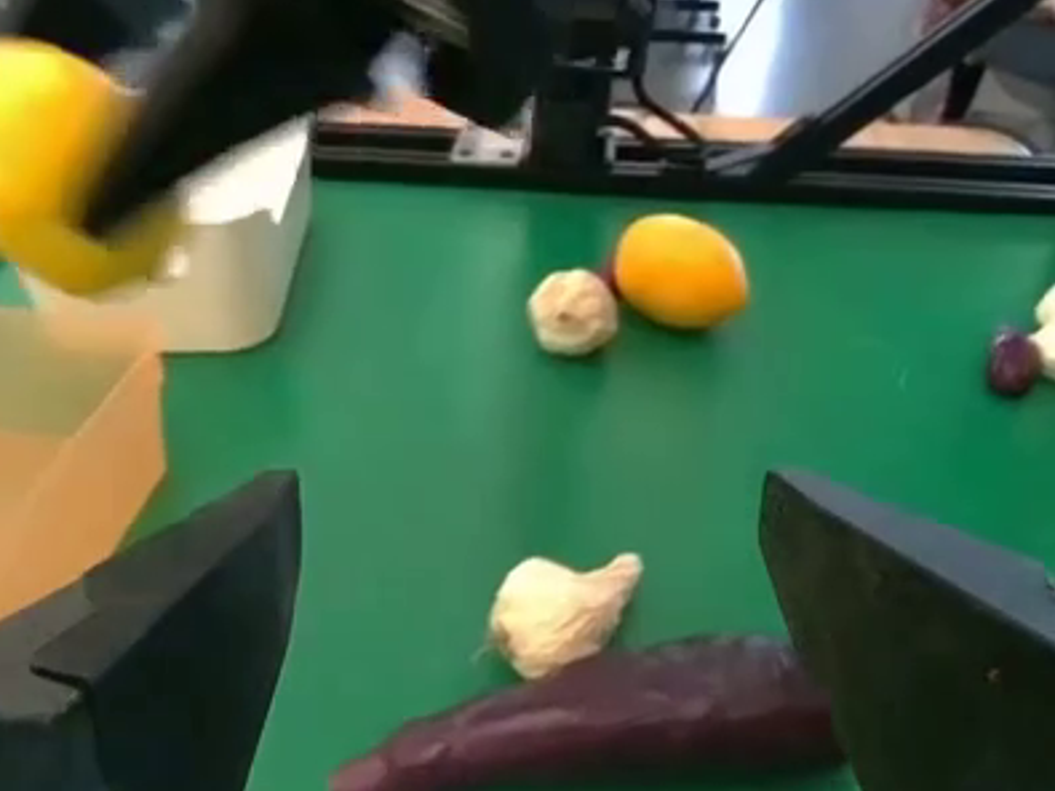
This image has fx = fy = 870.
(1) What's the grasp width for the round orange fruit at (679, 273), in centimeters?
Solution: About 6.9 centimeters.
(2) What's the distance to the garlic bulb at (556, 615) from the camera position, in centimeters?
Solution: 28.2 centimeters.
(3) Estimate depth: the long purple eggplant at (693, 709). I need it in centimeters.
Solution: The depth is 25.0 centimeters.
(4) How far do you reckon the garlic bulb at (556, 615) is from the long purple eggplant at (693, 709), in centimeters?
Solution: Looks like 5.1 centimeters.
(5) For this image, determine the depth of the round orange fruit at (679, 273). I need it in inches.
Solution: 17.8 inches, roughly.
